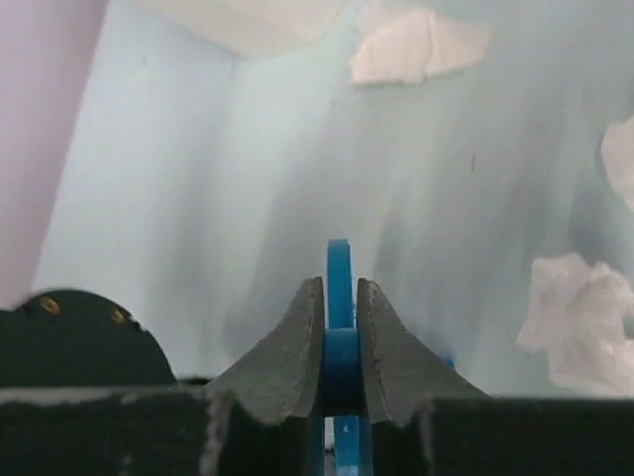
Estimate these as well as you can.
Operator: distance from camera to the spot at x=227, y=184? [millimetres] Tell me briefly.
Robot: The distance between the lens and the spot at x=227, y=184 is 434 millimetres.
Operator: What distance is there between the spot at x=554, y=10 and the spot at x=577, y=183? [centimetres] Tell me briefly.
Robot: The Euclidean distance from the spot at x=554, y=10 to the spot at x=577, y=183 measures 9.8 centimetres.
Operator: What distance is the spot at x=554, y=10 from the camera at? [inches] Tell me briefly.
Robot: Seen from the camera, the spot at x=554, y=10 lies at a depth of 11.4 inches.
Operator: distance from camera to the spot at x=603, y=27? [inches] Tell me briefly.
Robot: Relative to the camera, the spot at x=603, y=27 sits at a depth of 10.7 inches.
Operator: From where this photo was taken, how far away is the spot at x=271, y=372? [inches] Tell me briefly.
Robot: The camera sees the spot at x=271, y=372 at a depth of 3.5 inches.
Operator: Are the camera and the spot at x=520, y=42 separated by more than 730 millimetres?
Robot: No.
